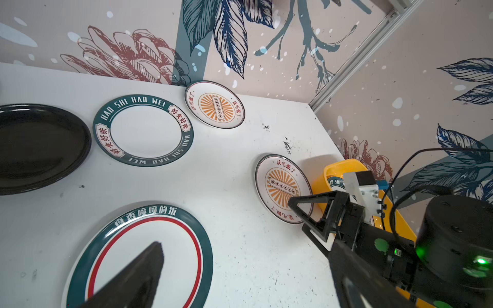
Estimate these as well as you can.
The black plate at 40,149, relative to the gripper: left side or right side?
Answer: left
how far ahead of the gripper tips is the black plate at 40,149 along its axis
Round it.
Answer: around 18cm
